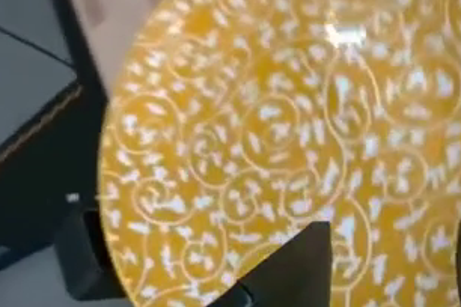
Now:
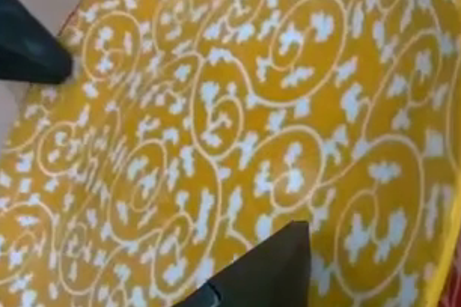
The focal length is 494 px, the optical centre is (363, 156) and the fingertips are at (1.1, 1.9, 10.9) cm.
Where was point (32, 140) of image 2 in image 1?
[162, 42]
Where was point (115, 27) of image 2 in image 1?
out of view
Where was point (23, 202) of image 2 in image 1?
[152, 92]
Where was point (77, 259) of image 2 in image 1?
[206, 159]
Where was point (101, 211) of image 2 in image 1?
[232, 131]
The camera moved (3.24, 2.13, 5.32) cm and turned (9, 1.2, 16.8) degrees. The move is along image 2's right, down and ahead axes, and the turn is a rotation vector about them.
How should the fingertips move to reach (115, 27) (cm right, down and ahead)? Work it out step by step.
Match in image 1: out of view, so can't triangulate
Depth ≈ 19.9 cm
Right of the camera = (x − centre x) × depth / focal length = (115 − 363) × 19.9 / 494 = -10.0 cm
Down from the camera = (y − centre y) × depth / focal length = (27 − 156) × 19.9 / 494 = -5.2 cm
Offset = (right, down, depth) − fingertips = (-10.0, -5.2, 19.9) − (1.1, 1.9, 10.9) = (-11.1, -7.1, 9.0) cm
Between the fingers? no
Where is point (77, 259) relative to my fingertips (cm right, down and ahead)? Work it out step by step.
Match in image 1: (206, 159)
Lens distortion: small
Corrected for the turn = (206, 159) rotated by (-9, -1.2, -16.8) degrees = (211, 285)
Disparity in x = 211 − 77 = 134 px
Pixels from centre = 211 − 363 = -152 px
Depth = (focal length × move right − pixels from centre × move ahead) / disparity = (494 × 3.24 − (-152) × 5.32) / 134 = (1600.56 − (-808.64)) / 134 = 2409.2 / 134 = 18.0 cm
Right of the camera = (x − centre x) × depth / focal length = (77 − 363) × 18.0 / 494 = -10.4 cm
Down from the camera = (y − centre y) × depth / focal length = (259 − 156) × 18.0 / 494 = 3.8 cm
Offset = (right, down, depth) − fingertips = (-10.4, 3.8, 18.0) − (1.1, 1.9, 10.9) = (-11.5, 1.9, 7.1) cm
Between the fingers? no
